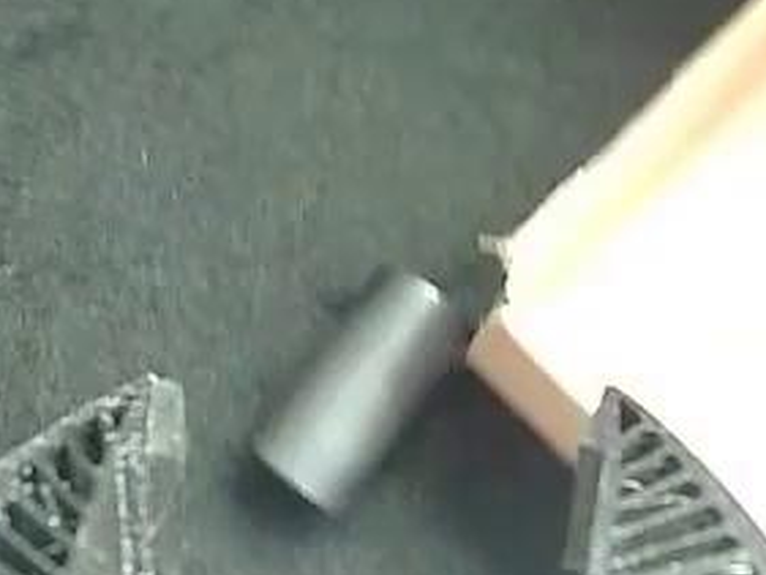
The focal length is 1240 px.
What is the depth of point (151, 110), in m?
0.204
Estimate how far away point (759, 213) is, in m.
0.192
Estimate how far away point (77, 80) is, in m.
0.205
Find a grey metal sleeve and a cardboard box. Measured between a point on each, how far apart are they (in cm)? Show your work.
Grey metal sleeve: at (402, 339), depth: about 18.1 cm
Cardboard box: at (740, 268), depth: about 19.0 cm
Gap across the image: about 5.4 cm
Depth gap = 19.0 - 18.1 = 0.9 cm
Distance = sqrt(gap across the image^2 + depth gap^2) = sqrt(5.4^2 + 0.9^2) = 5.5 cm
